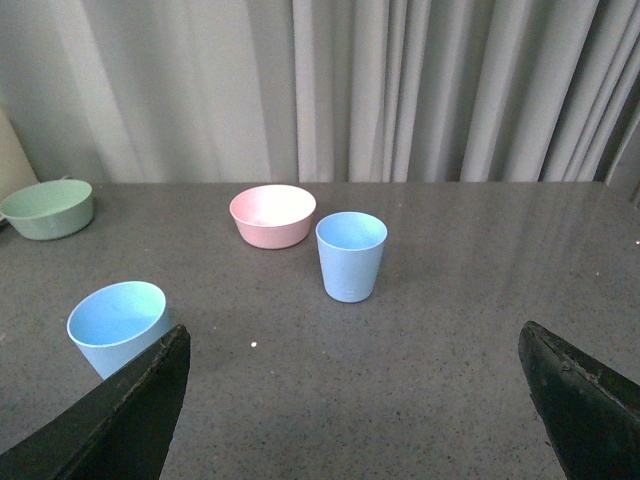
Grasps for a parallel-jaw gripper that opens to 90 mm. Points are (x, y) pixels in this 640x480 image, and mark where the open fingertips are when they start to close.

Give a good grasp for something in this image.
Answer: [[310, 264], [387, 270]]

